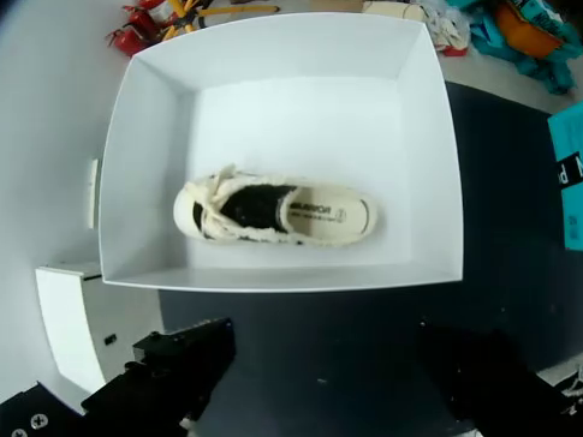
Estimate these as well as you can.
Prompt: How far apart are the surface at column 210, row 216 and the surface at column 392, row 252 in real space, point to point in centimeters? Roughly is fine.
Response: My estimate is 24 cm.

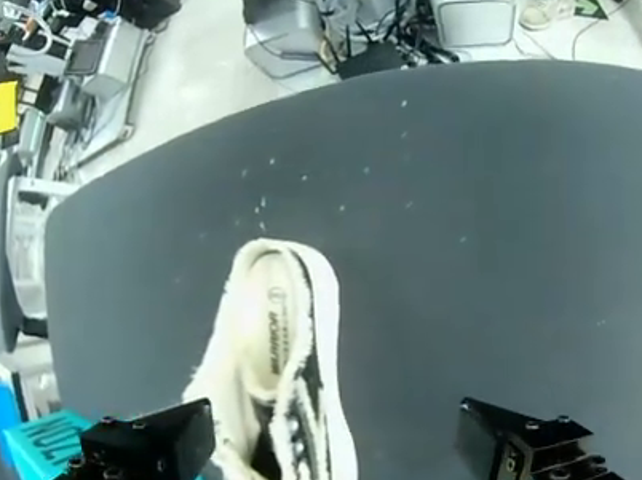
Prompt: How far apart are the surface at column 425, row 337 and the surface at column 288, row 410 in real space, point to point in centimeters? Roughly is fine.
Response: My estimate is 11 cm.

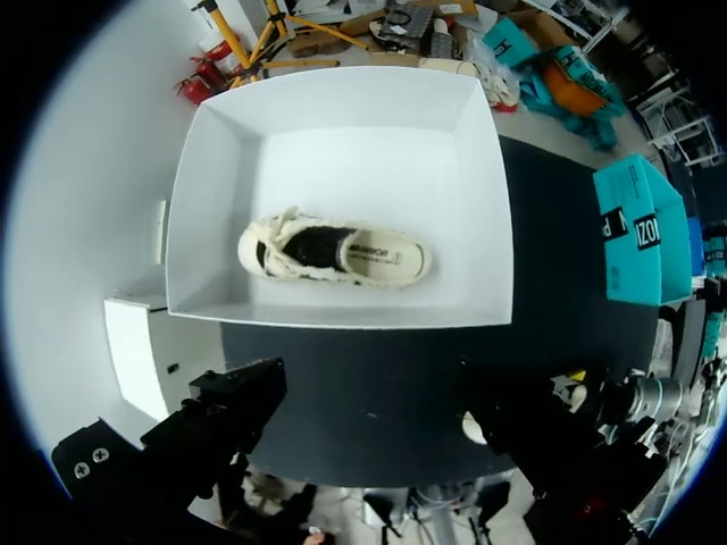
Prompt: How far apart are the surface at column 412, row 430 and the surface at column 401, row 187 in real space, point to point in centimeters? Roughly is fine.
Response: My estimate is 39 cm.

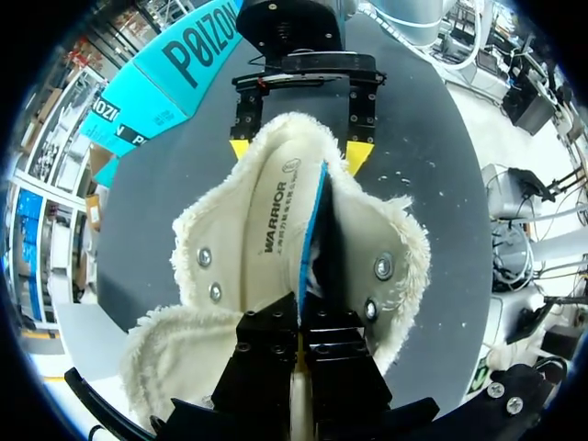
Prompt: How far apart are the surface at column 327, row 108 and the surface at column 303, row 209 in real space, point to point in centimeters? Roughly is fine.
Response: My estimate is 14 cm.

